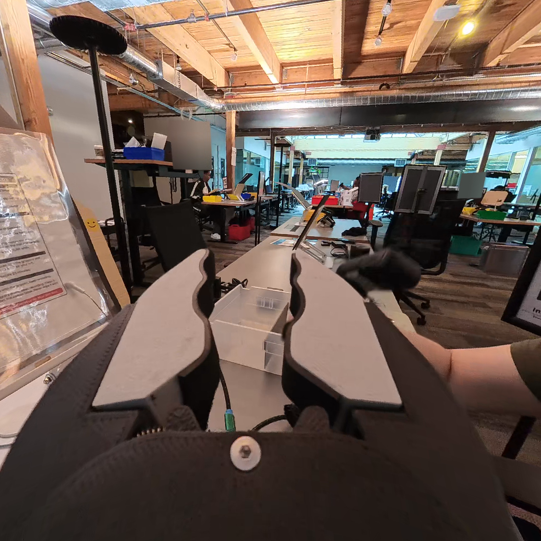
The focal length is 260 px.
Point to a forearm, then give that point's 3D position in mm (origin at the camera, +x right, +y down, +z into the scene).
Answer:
(482, 374), at (327, 161, 432)

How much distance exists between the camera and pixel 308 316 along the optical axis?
0.087 metres

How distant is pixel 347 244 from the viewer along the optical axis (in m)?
1.908

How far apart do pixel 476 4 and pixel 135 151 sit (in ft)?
15.955

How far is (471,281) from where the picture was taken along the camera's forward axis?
3.436 meters

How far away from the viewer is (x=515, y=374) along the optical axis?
40.5 centimetres

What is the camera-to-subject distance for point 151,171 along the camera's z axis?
237.4cm

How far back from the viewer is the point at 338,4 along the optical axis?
10.314ft

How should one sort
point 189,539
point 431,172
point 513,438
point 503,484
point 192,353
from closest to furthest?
1. point 189,539
2. point 192,353
3. point 503,484
4. point 513,438
5. point 431,172

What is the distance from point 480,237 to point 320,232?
13.819ft

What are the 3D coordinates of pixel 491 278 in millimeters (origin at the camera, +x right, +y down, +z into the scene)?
(2837, 93, 3606)

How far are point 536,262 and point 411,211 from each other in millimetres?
1251

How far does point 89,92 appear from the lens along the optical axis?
458.9 centimetres

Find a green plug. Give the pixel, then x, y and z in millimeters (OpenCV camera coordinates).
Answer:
(228,418), at (-63, 217, 382)

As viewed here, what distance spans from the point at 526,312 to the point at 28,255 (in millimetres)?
1115

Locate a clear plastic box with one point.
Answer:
(245, 323)

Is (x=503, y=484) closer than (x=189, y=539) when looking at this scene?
No

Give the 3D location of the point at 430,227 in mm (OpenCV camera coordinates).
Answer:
(1174, -320, 2037)

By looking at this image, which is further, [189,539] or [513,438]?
[513,438]

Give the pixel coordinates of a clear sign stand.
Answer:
(2,262)

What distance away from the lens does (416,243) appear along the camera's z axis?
2089 millimetres
